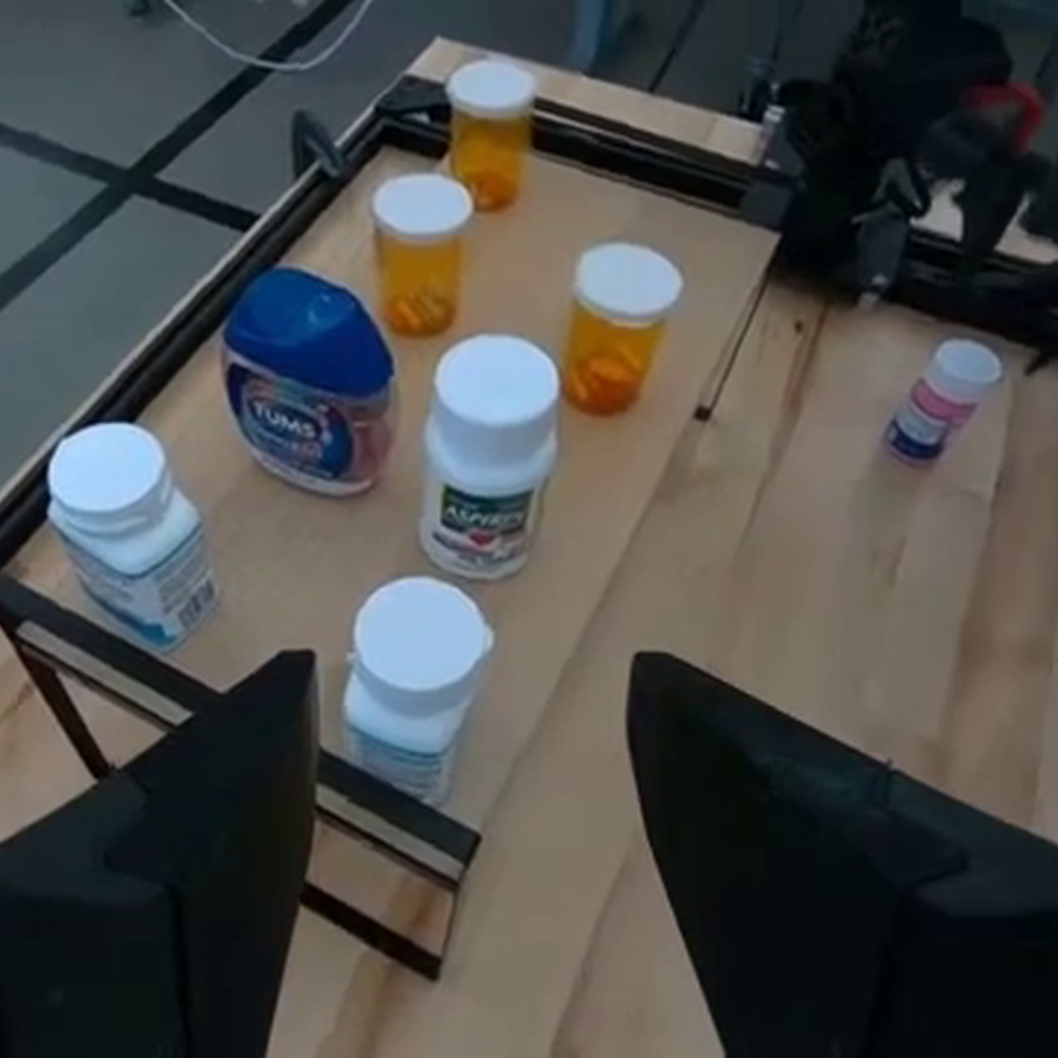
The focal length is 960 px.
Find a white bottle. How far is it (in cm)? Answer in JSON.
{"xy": [130, 527], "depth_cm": 31.6}
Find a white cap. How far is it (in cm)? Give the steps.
Location: (624, 274)
Opposite edges: (577, 285), (680, 285)
Size in the image = 680 − 577 = 103 px
Real size ≈ 4.4 cm
Depth = focal length × real size / size in the image = 960 × 4.4 / 103 = 41.0 cm
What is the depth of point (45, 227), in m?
2.054
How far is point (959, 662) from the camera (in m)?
0.542
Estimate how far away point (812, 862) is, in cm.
6.9
